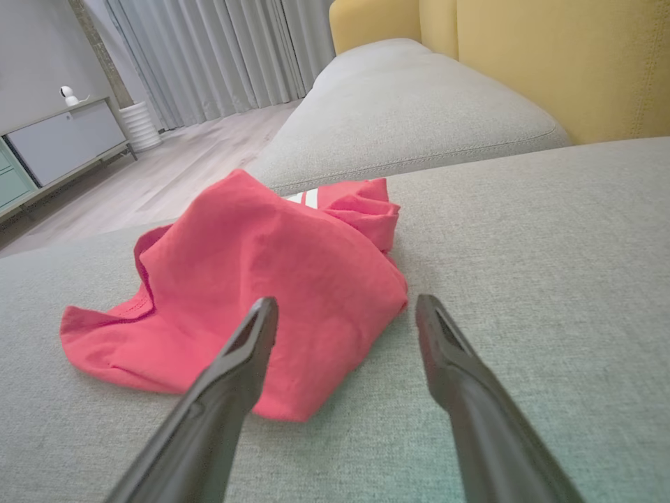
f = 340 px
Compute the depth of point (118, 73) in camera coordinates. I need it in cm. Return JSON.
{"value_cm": 303.1}
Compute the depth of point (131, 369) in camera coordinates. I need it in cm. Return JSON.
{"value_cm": 18.7}
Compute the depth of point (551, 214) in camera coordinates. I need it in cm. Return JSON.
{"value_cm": 24.3}
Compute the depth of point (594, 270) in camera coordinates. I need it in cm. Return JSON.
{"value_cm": 18.8}
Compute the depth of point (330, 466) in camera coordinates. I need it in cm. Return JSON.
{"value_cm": 13.5}
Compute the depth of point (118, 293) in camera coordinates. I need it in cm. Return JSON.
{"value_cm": 28.2}
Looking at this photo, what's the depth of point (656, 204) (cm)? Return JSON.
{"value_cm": 23.0}
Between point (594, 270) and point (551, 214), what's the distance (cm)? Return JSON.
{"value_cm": 6.6}
